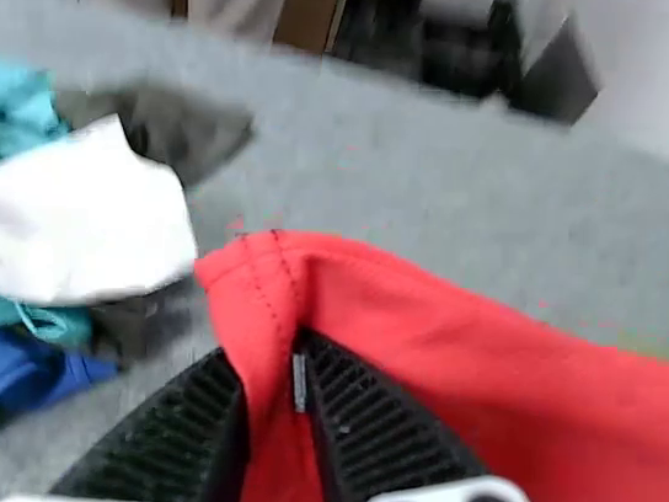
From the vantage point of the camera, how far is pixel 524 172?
0.507 meters

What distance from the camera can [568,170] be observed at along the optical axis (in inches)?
20.38

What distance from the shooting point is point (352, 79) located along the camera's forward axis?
1.774 feet

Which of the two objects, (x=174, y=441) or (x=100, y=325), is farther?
(x=100, y=325)

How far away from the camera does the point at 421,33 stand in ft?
4.391

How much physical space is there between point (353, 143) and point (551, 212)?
17.9 cm

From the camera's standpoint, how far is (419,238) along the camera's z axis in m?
0.451

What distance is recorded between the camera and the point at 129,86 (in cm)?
47.4

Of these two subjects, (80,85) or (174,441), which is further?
(80,85)

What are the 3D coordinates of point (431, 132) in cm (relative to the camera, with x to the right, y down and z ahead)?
(8.8, -10.8, 51.4)

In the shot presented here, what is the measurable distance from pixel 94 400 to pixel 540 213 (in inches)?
14.76

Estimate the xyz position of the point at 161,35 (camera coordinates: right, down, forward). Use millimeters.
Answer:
(-167, -209, 533)

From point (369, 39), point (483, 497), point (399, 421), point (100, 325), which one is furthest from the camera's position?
point (369, 39)

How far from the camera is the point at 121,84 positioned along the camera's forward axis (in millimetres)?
484

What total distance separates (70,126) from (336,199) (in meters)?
0.219

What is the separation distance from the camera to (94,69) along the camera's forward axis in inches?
19.63

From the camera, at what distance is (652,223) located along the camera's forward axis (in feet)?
1.641

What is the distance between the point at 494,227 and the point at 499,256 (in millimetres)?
28

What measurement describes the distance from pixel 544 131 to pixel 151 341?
403 millimetres

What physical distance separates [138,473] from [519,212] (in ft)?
1.464

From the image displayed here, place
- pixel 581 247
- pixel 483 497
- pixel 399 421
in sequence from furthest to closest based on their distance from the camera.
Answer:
pixel 581 247 → pixel 399 421 → pixel 483 497

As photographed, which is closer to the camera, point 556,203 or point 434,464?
point 434,464

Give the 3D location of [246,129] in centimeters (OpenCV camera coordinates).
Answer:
(-7.6, -10.5, 48.2)
